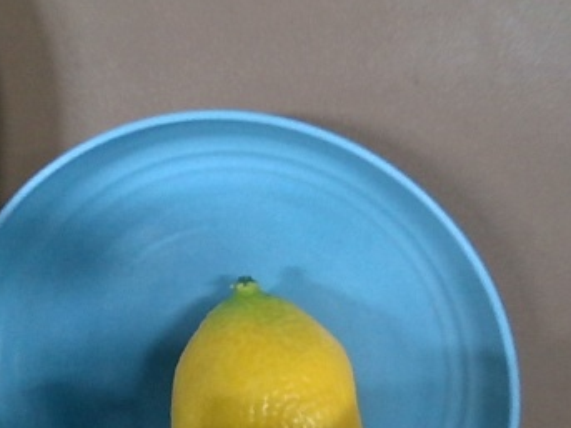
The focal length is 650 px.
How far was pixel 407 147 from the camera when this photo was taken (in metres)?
0.222

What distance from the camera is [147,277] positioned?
23.0cm

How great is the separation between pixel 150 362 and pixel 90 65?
0.353 feet

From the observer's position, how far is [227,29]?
8.84 inches

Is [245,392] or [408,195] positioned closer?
[245,392]

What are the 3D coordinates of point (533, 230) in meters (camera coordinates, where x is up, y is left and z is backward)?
(-0.006, -0.087, -0.220)

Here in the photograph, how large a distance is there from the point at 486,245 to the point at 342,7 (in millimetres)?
96

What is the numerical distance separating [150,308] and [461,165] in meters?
0.120

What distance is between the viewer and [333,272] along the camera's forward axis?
0.220 m

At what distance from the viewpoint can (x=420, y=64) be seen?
0.715 feet

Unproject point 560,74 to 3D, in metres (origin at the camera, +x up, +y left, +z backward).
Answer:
(0.047, -0.093, -0.212)

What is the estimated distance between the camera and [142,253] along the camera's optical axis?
228mm

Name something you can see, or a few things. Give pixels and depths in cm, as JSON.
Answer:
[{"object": "lemon", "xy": [270, 427], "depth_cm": 17.5}]

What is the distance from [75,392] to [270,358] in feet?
0.300

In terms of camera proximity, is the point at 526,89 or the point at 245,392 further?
the point at 526,89

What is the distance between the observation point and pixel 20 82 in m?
0.236

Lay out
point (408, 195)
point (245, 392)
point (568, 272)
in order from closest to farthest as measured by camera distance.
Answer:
point (245, 392) → point (408, 195) → point (568, 272)

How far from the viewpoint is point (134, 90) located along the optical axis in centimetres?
23.1
